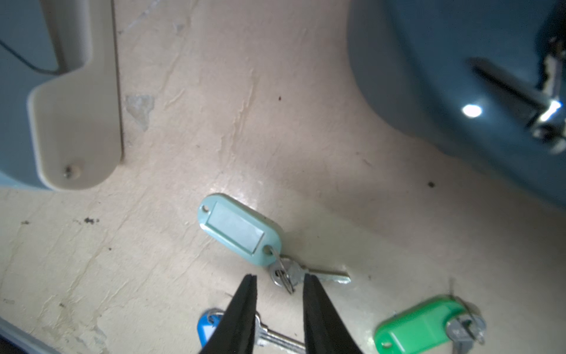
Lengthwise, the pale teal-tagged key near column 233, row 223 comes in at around 0.043 meters.
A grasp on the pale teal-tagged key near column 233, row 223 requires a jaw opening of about 0.024 meters.
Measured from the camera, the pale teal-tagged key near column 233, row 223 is 0.105 meters away.
